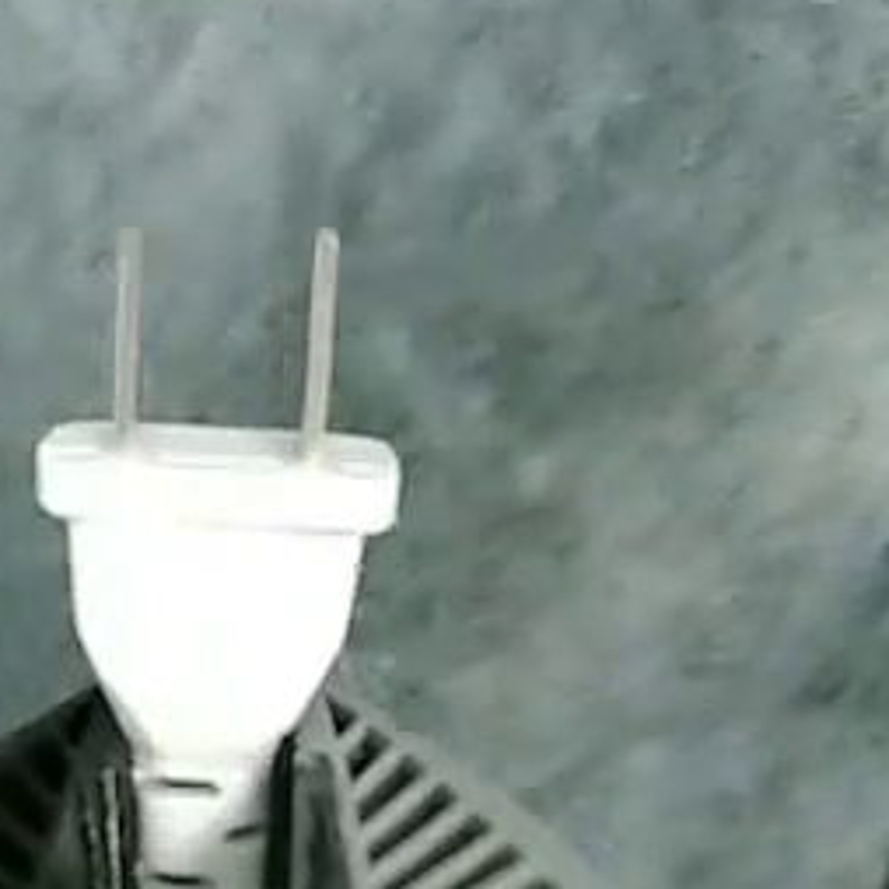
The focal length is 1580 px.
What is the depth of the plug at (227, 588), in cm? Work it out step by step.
Real size ≈ 2.2 cm
Opposite edges: (76, 623), (362, 557)
Apparent size = sqrt((362 - 76)^2 + (623 - 557)^2) = 294 px
Distance from the camera = focal length * real size / apparent size = 1580 * 2.2 / 294 = 11.8 cm
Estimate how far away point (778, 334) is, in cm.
16.2
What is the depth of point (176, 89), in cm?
15.3
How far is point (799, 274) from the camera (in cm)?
15.9
